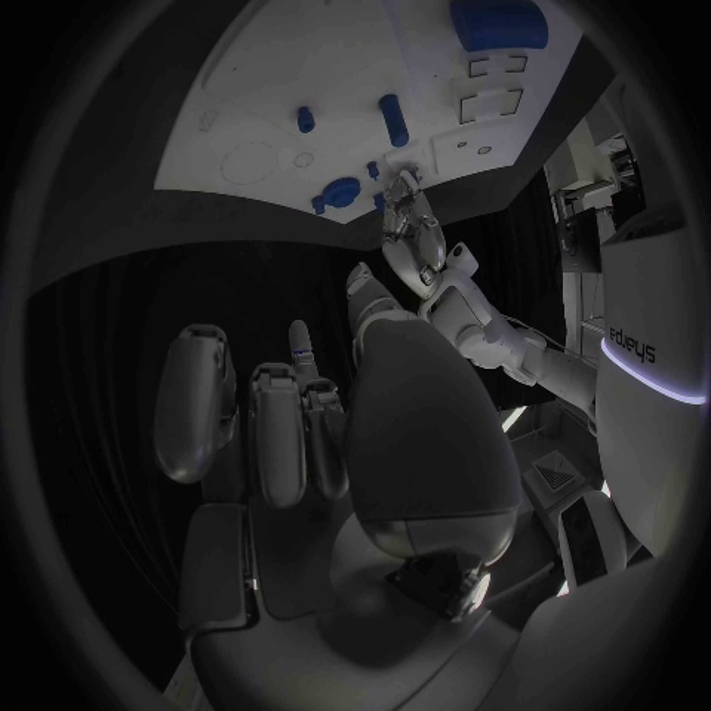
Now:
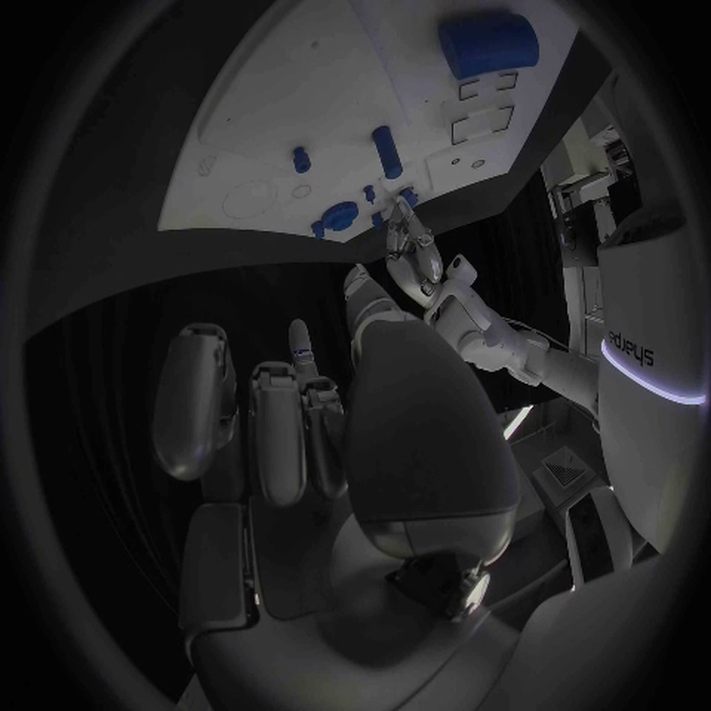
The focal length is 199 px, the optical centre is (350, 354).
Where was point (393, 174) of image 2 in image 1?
[399, 141]
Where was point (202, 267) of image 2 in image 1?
[197, 237]
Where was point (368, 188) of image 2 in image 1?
[371, 165]
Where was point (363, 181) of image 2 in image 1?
[367, 156]
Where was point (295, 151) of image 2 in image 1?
[299, 111]
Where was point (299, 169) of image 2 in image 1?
[303, 128]
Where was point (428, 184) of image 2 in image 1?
[433, 167]
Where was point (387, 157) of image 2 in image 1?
[393, 124]
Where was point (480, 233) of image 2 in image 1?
[481, 230]
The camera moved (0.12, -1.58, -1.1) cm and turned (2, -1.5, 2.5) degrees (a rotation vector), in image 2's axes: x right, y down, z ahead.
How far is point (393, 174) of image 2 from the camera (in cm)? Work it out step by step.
Same point in image 1: (399, 141)
Lens distortion: too large to triangulate
Depth by eye ~ 13.9 cm
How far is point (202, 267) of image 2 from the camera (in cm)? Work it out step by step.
Same point in image 1: (197, 237)
Lens distortion: too large to triangulate
Depth by eye ~ 26.4 cm
